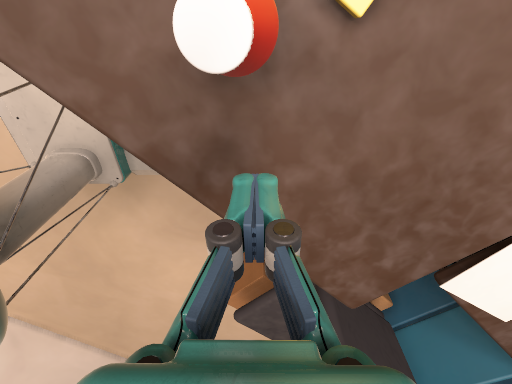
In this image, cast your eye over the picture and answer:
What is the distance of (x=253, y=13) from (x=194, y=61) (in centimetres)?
4.6

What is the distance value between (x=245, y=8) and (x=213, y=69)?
2.2cm

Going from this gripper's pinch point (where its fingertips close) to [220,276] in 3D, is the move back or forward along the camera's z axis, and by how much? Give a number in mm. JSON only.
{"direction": "back", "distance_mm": 50}

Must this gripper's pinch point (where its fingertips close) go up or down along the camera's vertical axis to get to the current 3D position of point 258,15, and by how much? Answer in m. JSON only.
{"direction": "up", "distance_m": 0.091}

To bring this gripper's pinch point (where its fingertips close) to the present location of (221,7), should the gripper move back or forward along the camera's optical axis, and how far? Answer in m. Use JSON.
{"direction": "back", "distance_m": 0.054}

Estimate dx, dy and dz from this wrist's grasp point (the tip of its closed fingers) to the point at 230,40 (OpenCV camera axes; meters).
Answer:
(-0.009, -0.060, -0.049)

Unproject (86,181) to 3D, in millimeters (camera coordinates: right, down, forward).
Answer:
(-582, -36, 858)

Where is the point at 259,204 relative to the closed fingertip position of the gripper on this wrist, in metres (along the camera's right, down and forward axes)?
(0.002, -0.001, -0.020)

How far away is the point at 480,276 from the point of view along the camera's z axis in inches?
17.50

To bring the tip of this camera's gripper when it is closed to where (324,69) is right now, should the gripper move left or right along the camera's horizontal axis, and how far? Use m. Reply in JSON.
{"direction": "right", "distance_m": 0.068}

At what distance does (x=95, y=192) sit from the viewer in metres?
1.258

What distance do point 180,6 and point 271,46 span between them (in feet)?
0.259

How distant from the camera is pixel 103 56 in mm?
242

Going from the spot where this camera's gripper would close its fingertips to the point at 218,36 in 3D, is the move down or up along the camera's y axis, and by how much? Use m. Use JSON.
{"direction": "up", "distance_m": 0.061}

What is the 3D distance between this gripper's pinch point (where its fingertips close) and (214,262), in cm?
5.3

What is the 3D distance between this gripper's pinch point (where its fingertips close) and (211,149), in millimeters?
177

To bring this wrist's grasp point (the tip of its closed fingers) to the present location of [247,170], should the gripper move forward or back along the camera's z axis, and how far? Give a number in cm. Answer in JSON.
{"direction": "forward", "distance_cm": 17.4}

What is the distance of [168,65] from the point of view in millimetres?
246

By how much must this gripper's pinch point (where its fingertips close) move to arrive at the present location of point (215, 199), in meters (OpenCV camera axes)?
(-0.054, 0.003, 0.200)

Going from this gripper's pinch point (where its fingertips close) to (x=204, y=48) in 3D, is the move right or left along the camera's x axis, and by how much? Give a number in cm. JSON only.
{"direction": "left", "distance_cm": 1.8}
